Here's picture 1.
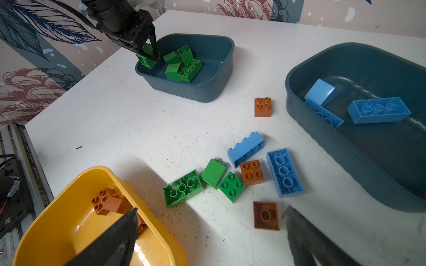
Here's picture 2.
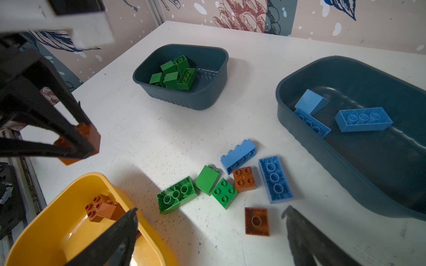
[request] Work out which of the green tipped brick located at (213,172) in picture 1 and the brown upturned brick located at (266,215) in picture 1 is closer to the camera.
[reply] brown upturned brick
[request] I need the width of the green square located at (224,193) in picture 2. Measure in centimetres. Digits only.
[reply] 3.3
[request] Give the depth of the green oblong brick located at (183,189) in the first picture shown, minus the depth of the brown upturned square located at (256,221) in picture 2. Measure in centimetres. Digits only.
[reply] 4.7
